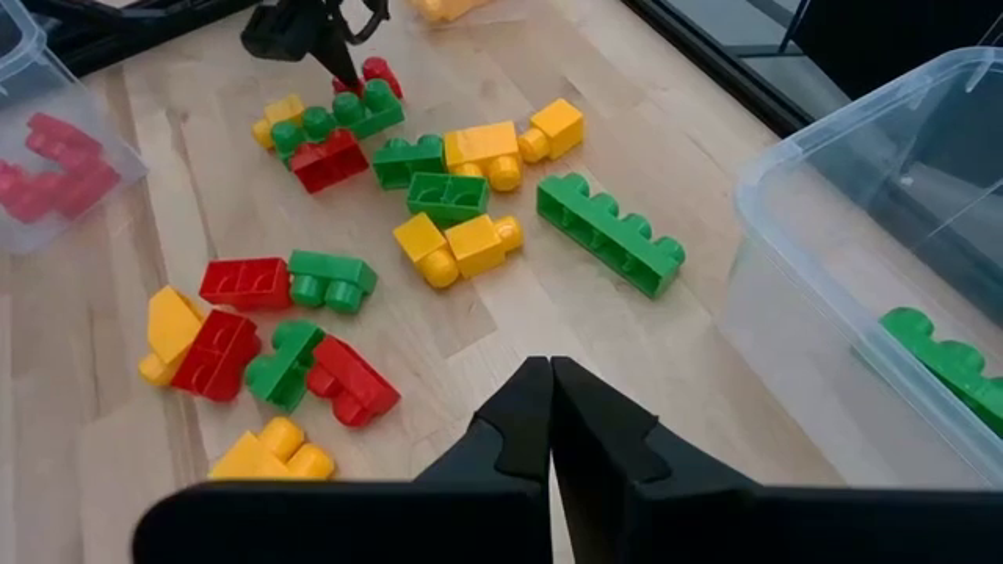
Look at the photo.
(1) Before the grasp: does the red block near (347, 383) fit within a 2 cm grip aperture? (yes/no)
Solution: no
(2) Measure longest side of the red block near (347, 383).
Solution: 6.6 cm
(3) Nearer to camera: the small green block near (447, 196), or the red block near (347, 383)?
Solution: the red block
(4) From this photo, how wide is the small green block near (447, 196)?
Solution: 4.2 cm
